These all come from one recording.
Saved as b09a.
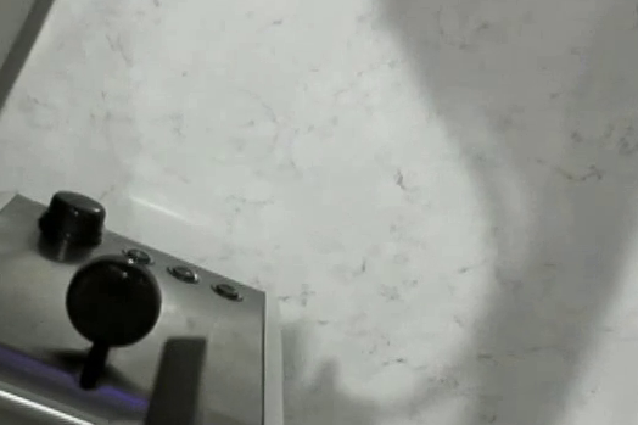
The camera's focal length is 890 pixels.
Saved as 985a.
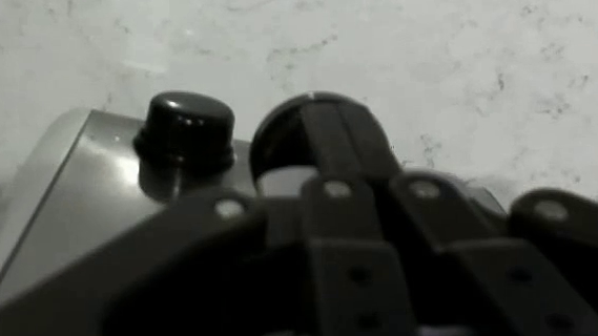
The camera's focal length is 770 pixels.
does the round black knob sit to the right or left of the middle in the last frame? Left
